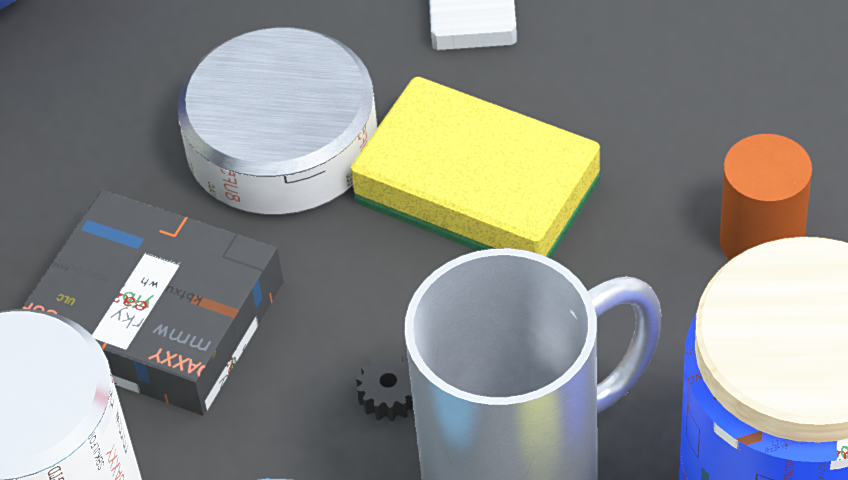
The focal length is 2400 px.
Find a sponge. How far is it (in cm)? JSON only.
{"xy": [475, 171], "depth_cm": 101.3}
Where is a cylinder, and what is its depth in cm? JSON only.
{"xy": [763, 193], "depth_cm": 96.7}
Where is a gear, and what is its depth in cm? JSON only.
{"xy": [379, 390], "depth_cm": 96.6}
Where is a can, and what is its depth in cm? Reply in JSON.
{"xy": [276, 120], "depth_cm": 102.5}
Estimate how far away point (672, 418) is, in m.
0.961
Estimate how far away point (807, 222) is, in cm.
101.8
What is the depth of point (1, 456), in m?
0.838
